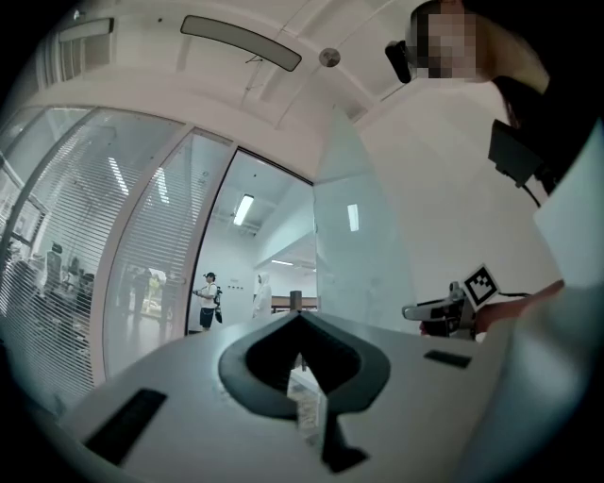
Which lies at a shorter distance from the camera: the spot at pixel x=351, y=112 or the spot at pixel x=248, y=221?
=> spot at pixel x=351, y=112
I want the one farther from the camera, the spot at pixel x=236, y=257 or the spot at pixel x=186, y=251.
=> spot at pixel x=236, y=257
Identify the one closer to the camera: the spot at pixel x=274, y=158 or the spot at pixel x=370, y=138.
=> spot at pixel x=274, y=158
How far would I have to move to get from the spot at pixel x=351, y=112 to the spot at pixel x=203, y=258 in a straight line? Give it in feet. Digits only.
=> 16.0
What's the range from the camera to the spot at pixel x=203, y=258? Give it in feet. Digits only.
=> 11.8
Taking depth into account, what's the distance between the spot at pixel x=248, y=221 and the spot at pixel x=274, y=158? Give it in feet. Digits only.
=> 11.6
